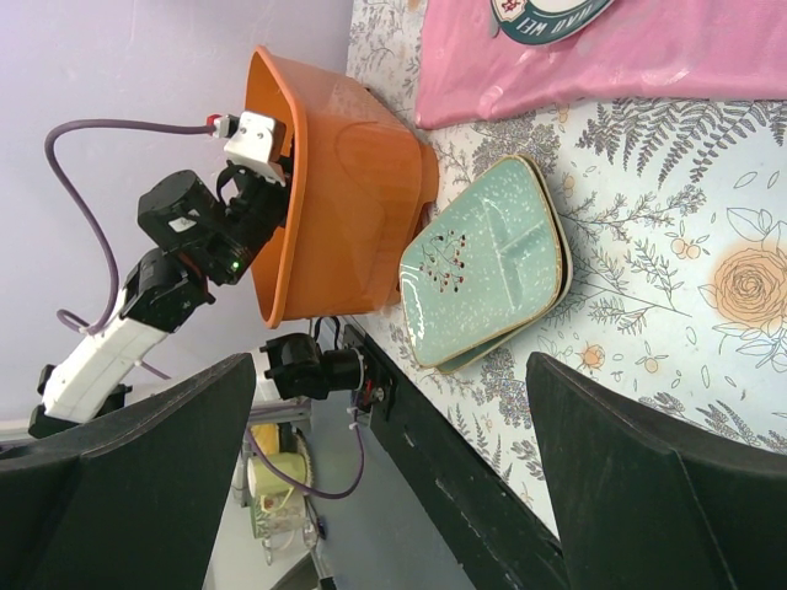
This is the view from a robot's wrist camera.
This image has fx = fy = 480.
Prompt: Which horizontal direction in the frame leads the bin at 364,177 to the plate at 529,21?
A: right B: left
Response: A

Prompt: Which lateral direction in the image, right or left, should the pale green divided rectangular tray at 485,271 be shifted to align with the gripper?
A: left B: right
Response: A

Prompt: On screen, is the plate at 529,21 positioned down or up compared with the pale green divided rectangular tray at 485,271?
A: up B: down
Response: A

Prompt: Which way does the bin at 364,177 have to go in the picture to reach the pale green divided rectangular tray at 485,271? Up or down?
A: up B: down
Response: B

